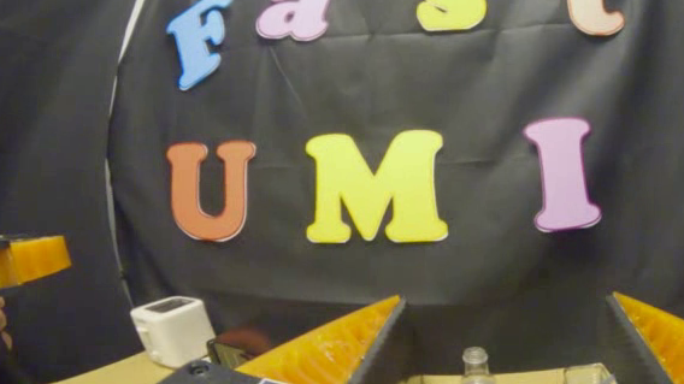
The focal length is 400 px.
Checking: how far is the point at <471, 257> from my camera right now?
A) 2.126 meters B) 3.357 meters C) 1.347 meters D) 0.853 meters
D
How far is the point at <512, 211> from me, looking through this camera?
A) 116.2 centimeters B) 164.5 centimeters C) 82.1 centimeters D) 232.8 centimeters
C
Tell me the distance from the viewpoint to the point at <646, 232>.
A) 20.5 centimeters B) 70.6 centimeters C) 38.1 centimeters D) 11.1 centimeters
B
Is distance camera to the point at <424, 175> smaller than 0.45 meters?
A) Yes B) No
B
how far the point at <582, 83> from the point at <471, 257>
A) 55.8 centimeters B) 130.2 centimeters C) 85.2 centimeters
A
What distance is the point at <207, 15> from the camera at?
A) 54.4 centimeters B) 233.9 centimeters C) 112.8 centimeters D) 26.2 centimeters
C
